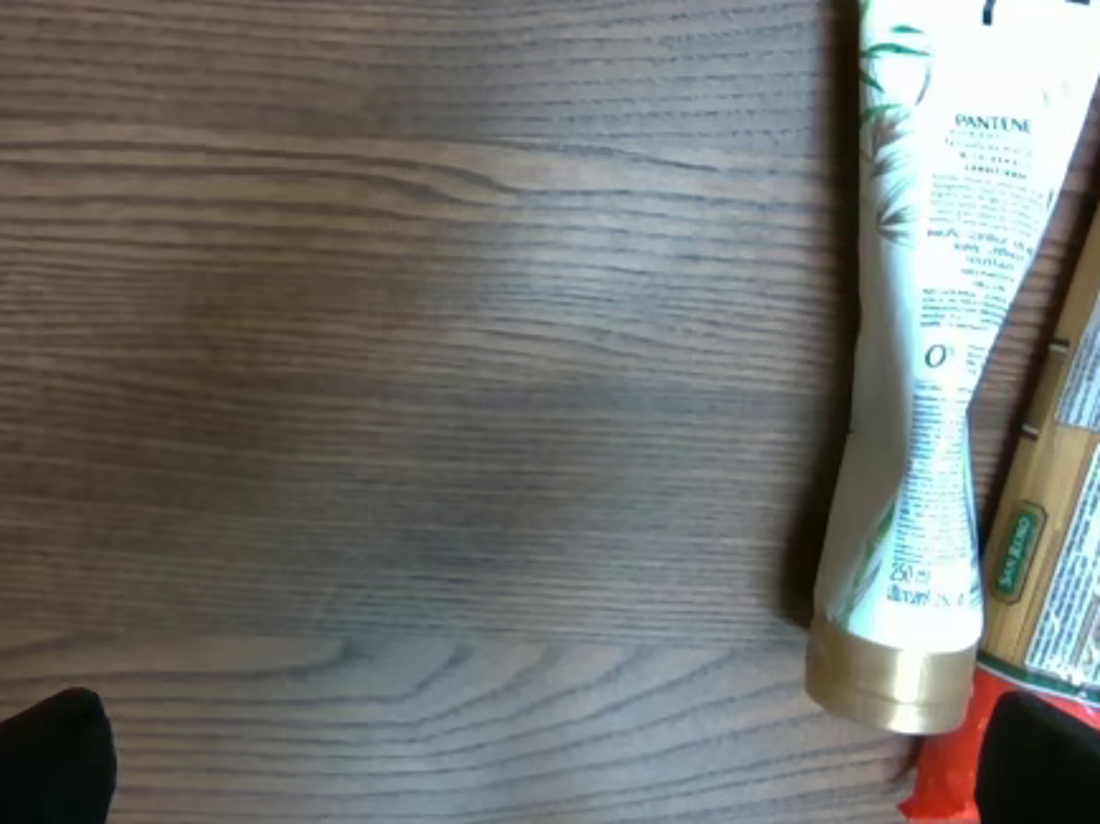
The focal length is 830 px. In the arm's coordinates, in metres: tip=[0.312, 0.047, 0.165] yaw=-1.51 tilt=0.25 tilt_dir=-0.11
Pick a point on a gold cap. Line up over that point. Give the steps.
Gold cap: at (898, 688)
Where the gripper would land: (508, 435)
Offset right in the picture ≈ 0.111 m
Offset up in the picture ≈ -0.063 m
Picture right, in the arm's axes = (cos(yaw), sin(yaw)) = (cos(-1.51), sin(-1.51)) = (0.061, -0.998)
Picture up, in the arm's axes = (-sin(yaw), cos(yaw)) = (0.998, 0.061)
Move = offset right × picture right + offset up × picture up = 0.111 × (0.061, -0.998) + (-0.063) × (0.998, 0.061) = (-0.056, -0.115) m
New position = tip + move = (0.312, 0.047) + (-0.056, -0.115) = (0.256, -0.068) m
Length of the move = √((-0.056)² + (-0.115)²) = 0.128 m
Lined up before moving (within 0.02 m)? 0.128 ≥ 0.02, so no
